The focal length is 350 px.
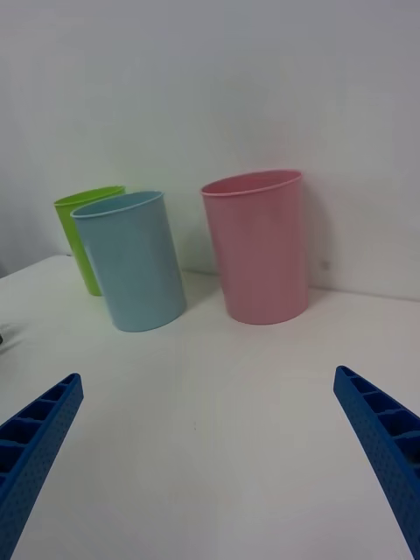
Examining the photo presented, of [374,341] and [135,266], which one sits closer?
[374,341]

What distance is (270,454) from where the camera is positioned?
35.3 cm

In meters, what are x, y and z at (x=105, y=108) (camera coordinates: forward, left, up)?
(0.708, 0.209, 0.361)

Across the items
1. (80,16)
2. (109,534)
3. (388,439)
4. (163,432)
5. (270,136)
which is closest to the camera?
(388,439)

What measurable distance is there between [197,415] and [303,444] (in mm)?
130

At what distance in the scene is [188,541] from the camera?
0.987 feet

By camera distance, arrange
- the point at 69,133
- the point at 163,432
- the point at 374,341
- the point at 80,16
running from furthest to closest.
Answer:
the point at 69,133
the point at 80,16
the point at 374,341
the point at 163,432

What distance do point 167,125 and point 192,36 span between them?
153 mm

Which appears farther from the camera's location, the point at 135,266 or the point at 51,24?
the point at 51,24

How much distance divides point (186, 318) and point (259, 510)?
0.367 m

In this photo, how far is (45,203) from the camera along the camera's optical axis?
1.053 meters

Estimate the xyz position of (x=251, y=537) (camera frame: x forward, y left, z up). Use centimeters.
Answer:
(29.2, -3.9, -22.0)

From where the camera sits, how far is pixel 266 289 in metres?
0.523

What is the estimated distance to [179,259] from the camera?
2.707ft

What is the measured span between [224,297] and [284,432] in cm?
29.8

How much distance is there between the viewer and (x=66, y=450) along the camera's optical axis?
410 millimetres

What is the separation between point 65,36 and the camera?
668 mm

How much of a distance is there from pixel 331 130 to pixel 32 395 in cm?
58.1

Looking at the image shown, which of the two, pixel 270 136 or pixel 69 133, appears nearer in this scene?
pixel 270 136

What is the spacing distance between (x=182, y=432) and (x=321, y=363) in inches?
7.82

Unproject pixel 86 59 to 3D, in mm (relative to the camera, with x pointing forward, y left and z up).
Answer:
(669, 237, 439)

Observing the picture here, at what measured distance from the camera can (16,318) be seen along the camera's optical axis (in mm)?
762

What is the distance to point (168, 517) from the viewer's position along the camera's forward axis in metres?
0.321
